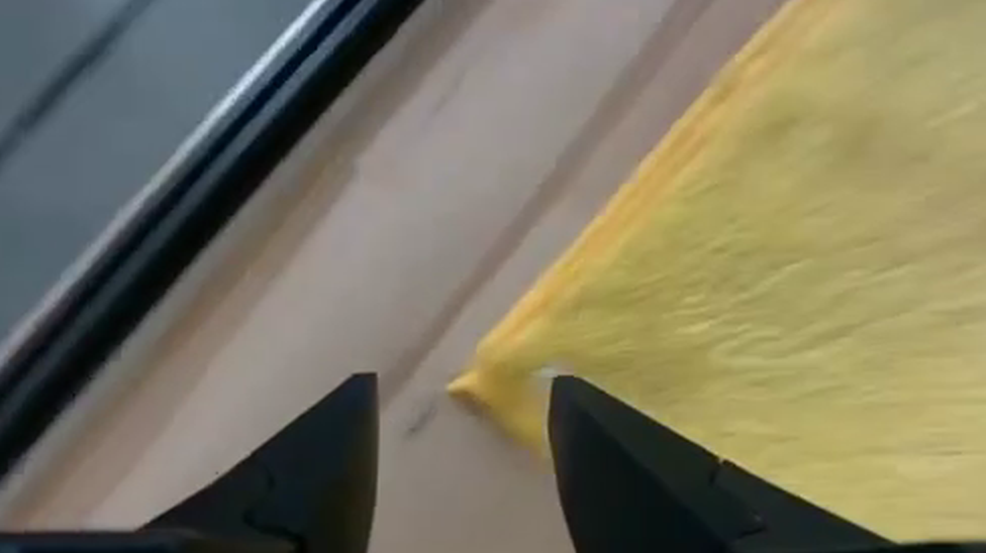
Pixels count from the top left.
To reach the bright yellow microfiber towel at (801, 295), the hand has to go right.
